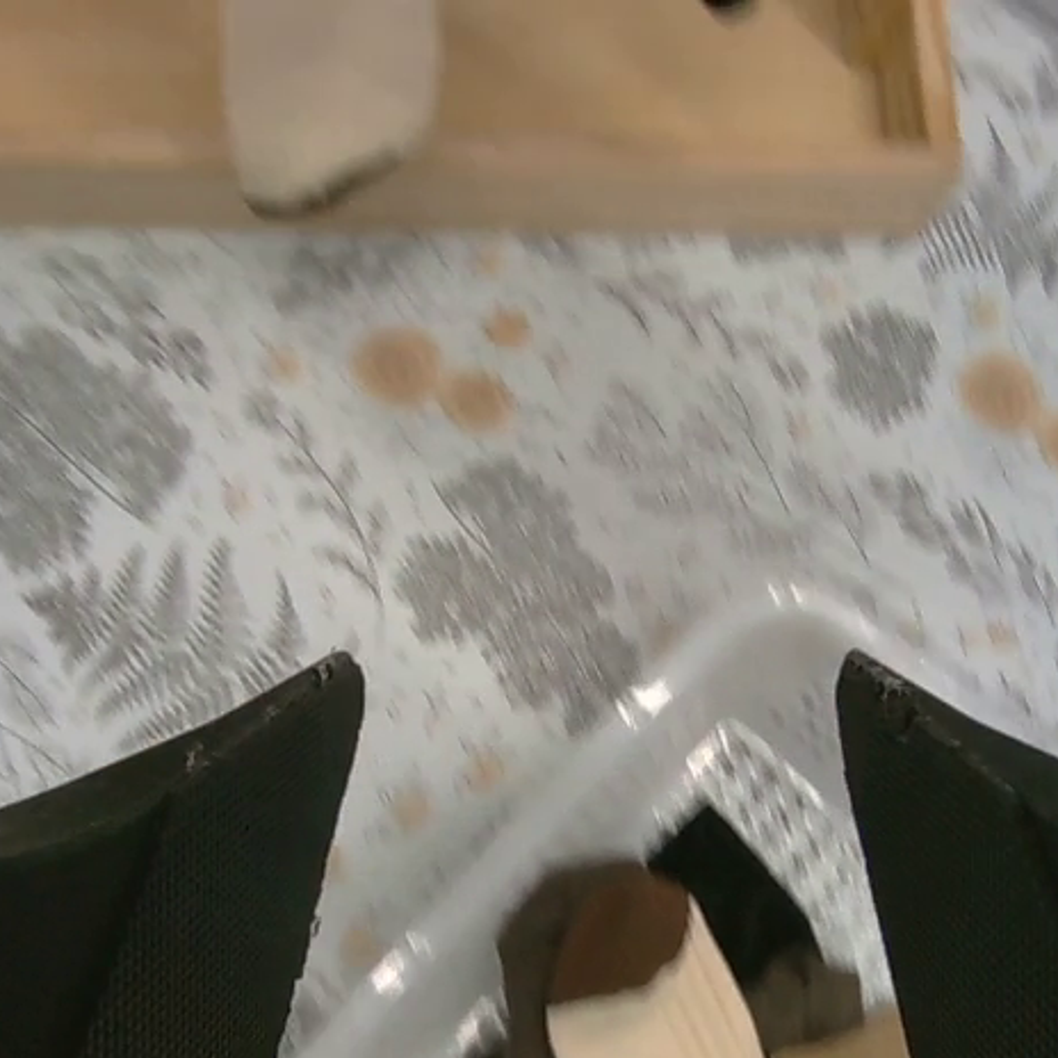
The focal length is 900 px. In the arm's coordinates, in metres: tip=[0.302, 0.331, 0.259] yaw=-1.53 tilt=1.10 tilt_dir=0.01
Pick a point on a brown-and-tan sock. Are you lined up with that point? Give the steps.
Brown-and-tan sock: pixel (646, 1008)
Where the gripper would land if lowered straight down: (574, 730)
Error right in the image ≈ 0.025 m
Error up in the image ≈ -0.098 m
Image right, in the arm's axes = (cos(yaw), sin(yaw)) = (cos(-1.53), sin(-1.53)) = (0.041, -0.999)
Image up, in the arm's axes = (-sin(yaw), cos(yaw)) = (0.999, 0.041)
Move = error right · image right + error up · image up = 0.025 · (0.041, -0.999) + (-0.098) · (0.999, 0.041) = (-0.097, -0.029) m
Goal = tip + move = (0.302, 0.331) + (-0.097, -0.029) = (0.205, 0.302) m
Distance to move = √((-0.097)² + (-0.029)²) = 0.101 m
Lined up (within 0.02 m)? 0.101 ≥ 0.02, so no
